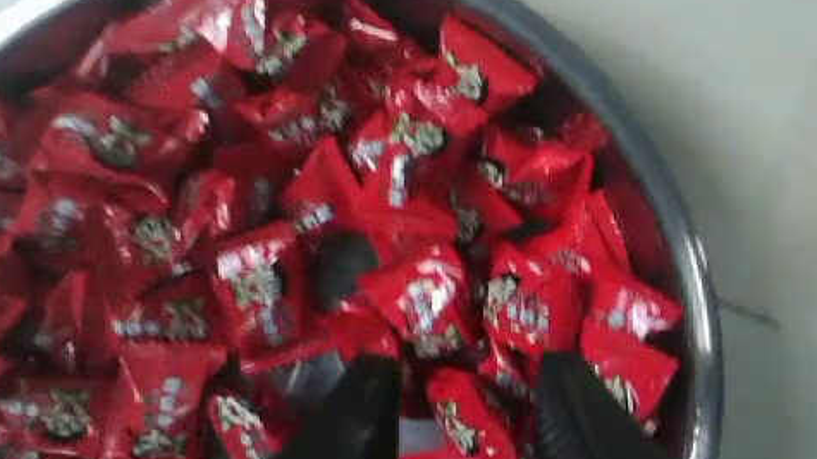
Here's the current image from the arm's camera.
Operator: Which direction, left or right, aligns the end effector with the bowl at 36,38?
Robot: Left.
Operator: Find the depth of the bowl at 36,38. Report lengths in millimeters. A rough figure will do.
Robot: 231 mm.
Operator: To have my jaws aim straight at the bowl at 36,38, which way in my camera view: up or down?
Robot: Up.
